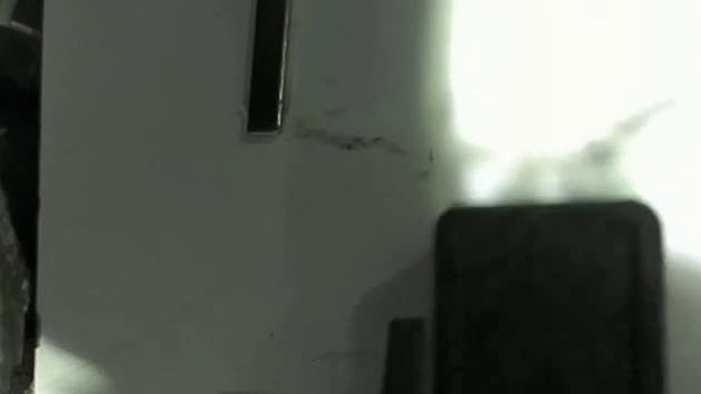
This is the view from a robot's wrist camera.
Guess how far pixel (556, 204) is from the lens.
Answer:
Approximately 20.3 centimeters
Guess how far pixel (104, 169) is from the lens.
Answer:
Approximately 24.8 centimeters
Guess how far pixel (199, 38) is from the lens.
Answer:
Approximately 25.1 centimeters
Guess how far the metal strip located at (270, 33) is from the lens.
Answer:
Approximately 24.3 centimeters
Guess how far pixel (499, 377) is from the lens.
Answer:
Approximately 18.8 centimeters
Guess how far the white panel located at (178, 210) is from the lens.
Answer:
Approximately 23.6 centimeters
